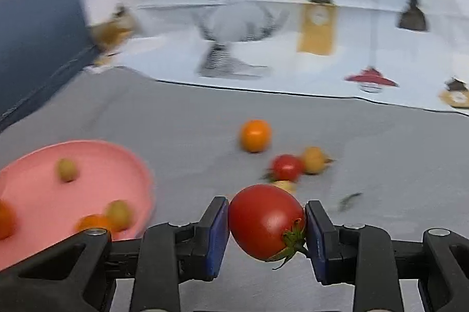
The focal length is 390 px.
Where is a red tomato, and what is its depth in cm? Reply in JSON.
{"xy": [267, 220], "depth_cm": 13.1}
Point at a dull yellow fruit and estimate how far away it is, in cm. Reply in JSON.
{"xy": [67, 169], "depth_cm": 37.8}
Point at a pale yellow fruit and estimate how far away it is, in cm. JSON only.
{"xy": [312, 158], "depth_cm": 40.0}
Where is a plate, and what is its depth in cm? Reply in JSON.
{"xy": [50, 206], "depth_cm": 34.8}
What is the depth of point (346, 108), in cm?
51.0
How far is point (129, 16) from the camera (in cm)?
67.8
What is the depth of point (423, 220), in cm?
33.7
